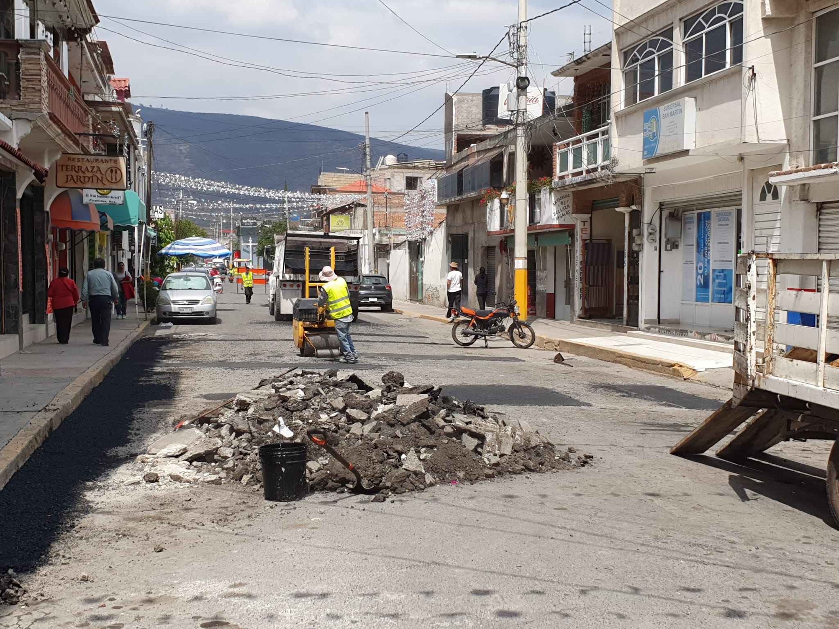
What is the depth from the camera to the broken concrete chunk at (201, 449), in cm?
746.9
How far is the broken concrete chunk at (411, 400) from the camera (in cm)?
803.1
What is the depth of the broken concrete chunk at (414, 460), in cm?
684.0
